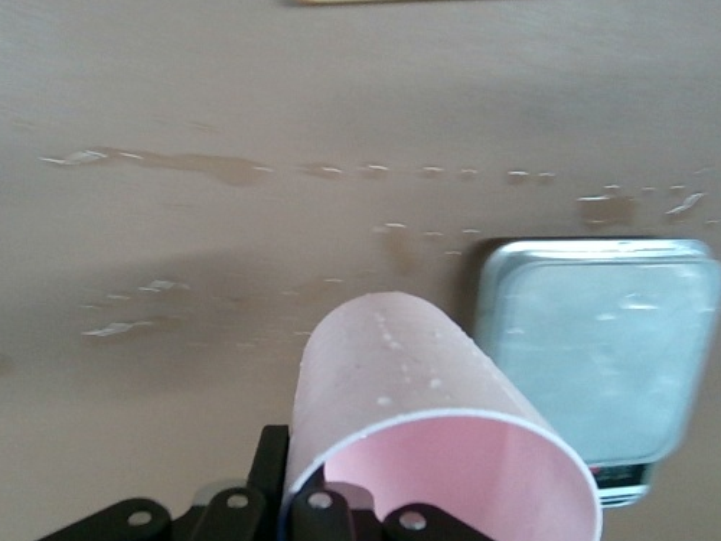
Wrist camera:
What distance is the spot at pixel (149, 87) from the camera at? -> 0.280 m
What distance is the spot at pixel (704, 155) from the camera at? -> 0.357 m
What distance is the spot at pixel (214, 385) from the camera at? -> 0.344 m
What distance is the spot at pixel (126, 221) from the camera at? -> 0.300 m
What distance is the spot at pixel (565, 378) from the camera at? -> 0.346 m
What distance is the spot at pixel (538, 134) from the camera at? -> 0.331 m
